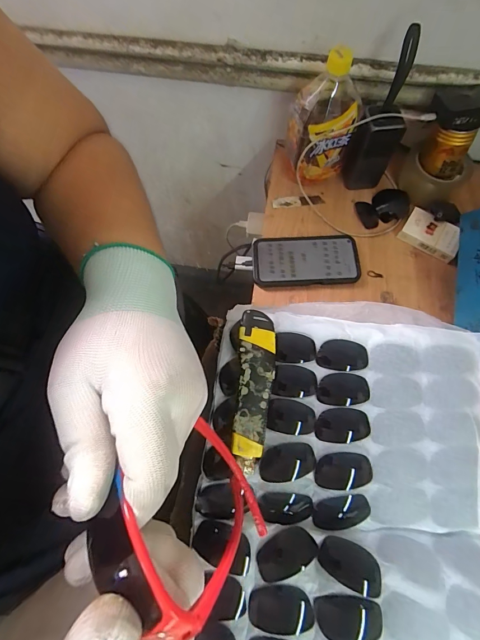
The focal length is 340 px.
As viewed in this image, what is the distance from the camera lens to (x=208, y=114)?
0.589 meters

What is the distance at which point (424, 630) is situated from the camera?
293 mm

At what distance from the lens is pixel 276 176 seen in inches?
23.06

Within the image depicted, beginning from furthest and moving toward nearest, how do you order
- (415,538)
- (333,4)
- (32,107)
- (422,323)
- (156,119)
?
(156,119)
(333,4)
(422,323)
(415,538)
(32,107)

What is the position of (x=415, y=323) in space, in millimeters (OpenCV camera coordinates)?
(206, 1, 387)

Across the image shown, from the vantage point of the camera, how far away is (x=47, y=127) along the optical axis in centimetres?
24.9

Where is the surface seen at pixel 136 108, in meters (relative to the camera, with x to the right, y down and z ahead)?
(-0.196, -0.409, 0.626)

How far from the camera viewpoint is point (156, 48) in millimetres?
479

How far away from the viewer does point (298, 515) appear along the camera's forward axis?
13.55 inches

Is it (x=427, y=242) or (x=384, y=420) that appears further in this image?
(x=427, y=242)

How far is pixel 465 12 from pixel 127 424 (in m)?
0.635

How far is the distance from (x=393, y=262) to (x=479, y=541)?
366mm

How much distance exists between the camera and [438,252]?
0.519 m

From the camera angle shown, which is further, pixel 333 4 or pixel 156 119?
pixel 156 119

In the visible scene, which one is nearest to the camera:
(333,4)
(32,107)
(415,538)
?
(32,107)

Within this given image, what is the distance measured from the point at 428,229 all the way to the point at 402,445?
1.174 feet

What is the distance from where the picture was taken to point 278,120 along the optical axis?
565 millimetres

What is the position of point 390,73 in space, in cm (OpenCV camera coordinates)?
(22.3, -36.6, 46.4)

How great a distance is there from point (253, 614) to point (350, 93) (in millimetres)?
645

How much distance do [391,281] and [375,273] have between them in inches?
1.09

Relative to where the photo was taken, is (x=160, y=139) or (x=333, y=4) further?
(x=160, y=139)

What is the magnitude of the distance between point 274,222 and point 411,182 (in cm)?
23.8

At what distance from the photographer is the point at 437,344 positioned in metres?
0.367
